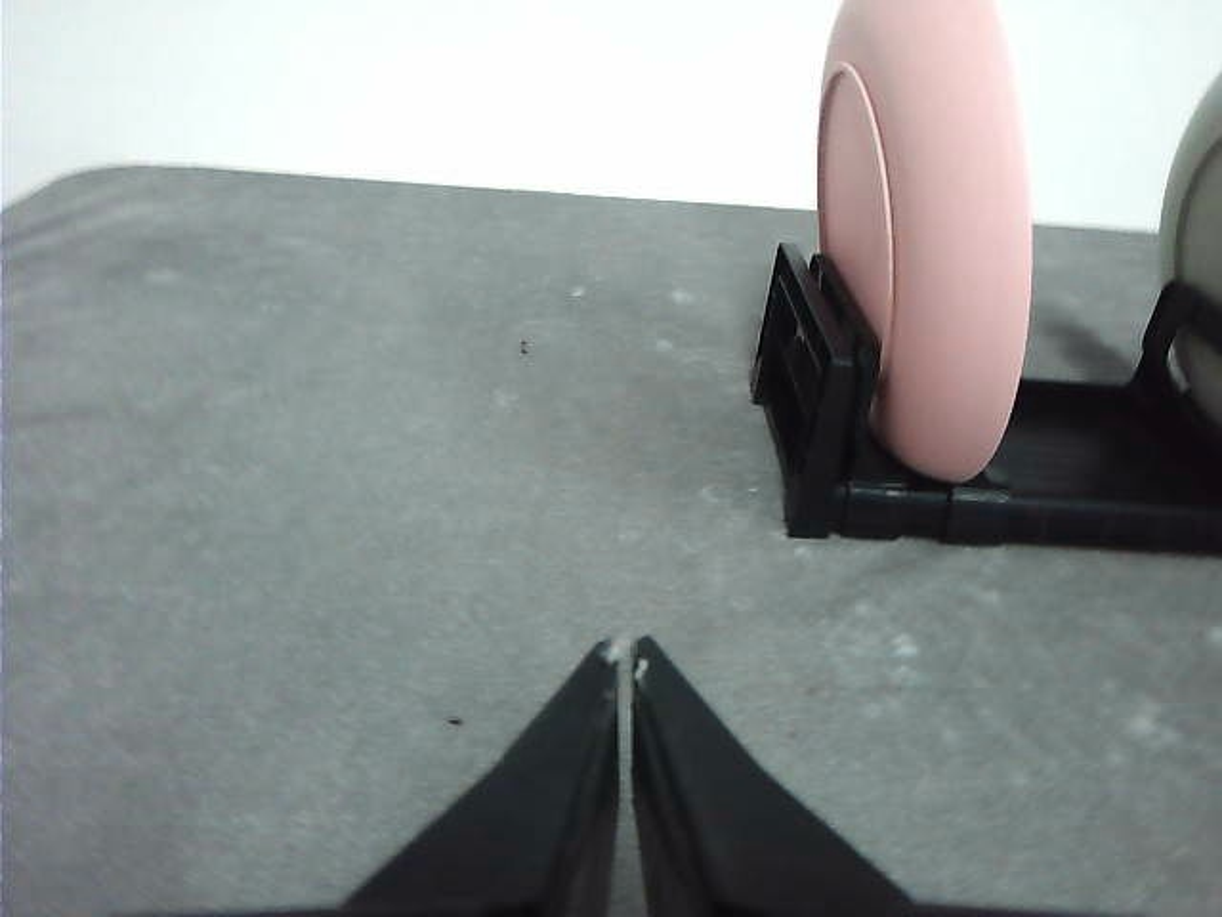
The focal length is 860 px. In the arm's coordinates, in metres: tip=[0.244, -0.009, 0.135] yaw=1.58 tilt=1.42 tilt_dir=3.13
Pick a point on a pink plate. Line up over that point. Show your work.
Pink plate: pixel (923, 161)
Where the gripper would land: below the picture
Error right in the picture ~ 0.085 m
Error up in the picture ~ 0.176 m
Picture right, in the arm's axes = (cos(yaw), sin(yaw)) = (cos(1.58), sin(1.58)) = (-0.009, 1.000)
Picture up, in the arm's axes = (-sin(yaw), cos(yaw)) = (-1.000, -0.009)
Move = error right * picture right + error up * picture up = 0.085 * (-0.009, 1.000) + 0.176 * (-1.000, -0.009) = (-0.177, 0.083) m
Target = tip + move = (0.244, -0.009) + (-0.177, 0.083) = (0.067, 0.074) m
Length of the move = sqrt((-0.177)**2 + 0.083**2) = 0.195 m
Lined up to begin with (within 0.02 m)? 0.195 >= 0.02, so no
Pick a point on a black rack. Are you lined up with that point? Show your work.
Black rack: pixel (1100, 467)
Where the gripper would land: below the picture
Error right in the picture ~ 0.224 m
Error up in the picture ~ 0.252 m
Picture right, in the arm's axes = (cos(yaw), sin(yaw)) = (cos(1.58), sin(1.58)) = (-0.009, 1.000)
Picture up, in the arm's axes = (-sin(yaw), cos(yaw)) = (-1.000, -0.009)
Move = error right * picture right + error up * picture up = 0.224 * (-0.009, 1.000) + 0.252 * (-1.000, -0.009) = (-0.254, 0.222) m
Target = tip + move = (0.244, -0.009) + (-0.254, 0.222) = (-0.010, 0.213) m
Length of the move = sqrt((-0.254)**2 + 0.222**2) = 0.337 m
Lined up (within 0.02 m)? 0.337 >= 0.02, so no
